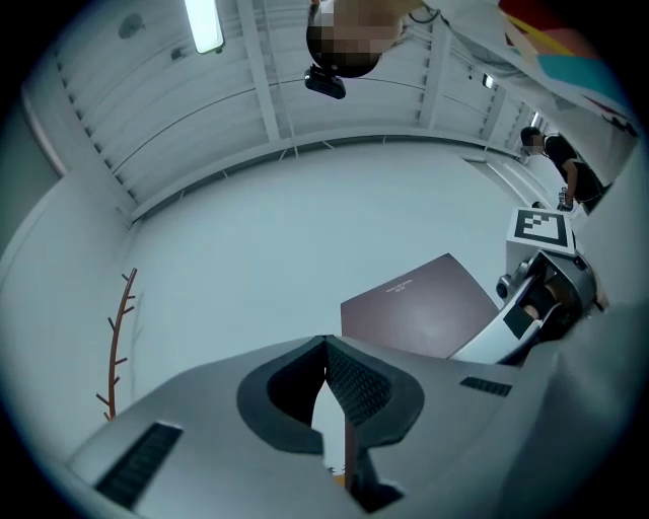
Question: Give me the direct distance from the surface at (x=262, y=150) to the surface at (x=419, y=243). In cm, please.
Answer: 163.3

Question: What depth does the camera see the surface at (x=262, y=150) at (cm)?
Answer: 129.9

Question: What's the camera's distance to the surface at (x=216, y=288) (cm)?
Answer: 71.2

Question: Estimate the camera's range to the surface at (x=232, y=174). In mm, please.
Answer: 1429

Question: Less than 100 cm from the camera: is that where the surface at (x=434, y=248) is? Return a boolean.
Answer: true

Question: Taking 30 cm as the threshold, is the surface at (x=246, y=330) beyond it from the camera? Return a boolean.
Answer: true

